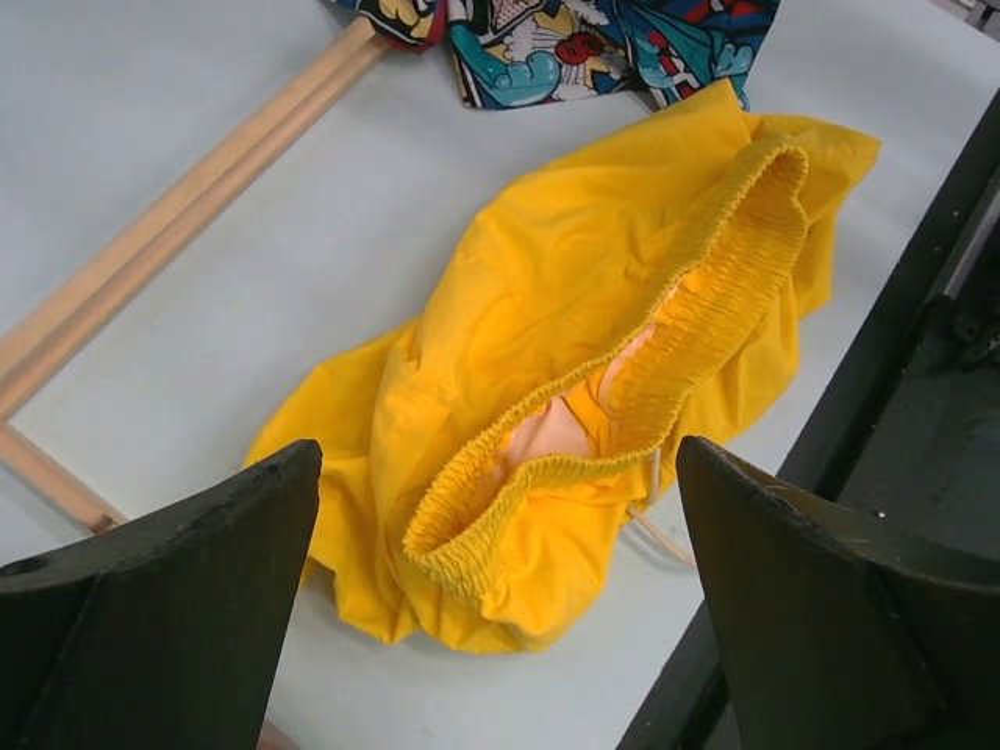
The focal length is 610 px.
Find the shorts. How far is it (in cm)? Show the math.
Pixel: (594, 314)
Edge pixels: (338, 613), (789, 115)
Apparent span = sqrt((789 - 338)^2 + (613 - 115)^2) = 672 px
Real span ≈ 45.5 cm
Distance from the camera = focal length * real span / apparent span = 610 * 45.5 / 672 = 41.3 cm
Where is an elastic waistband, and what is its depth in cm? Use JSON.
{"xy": [705, 297], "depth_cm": 39.5}
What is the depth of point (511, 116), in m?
0.48
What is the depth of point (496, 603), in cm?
31.1
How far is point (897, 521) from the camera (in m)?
0.41
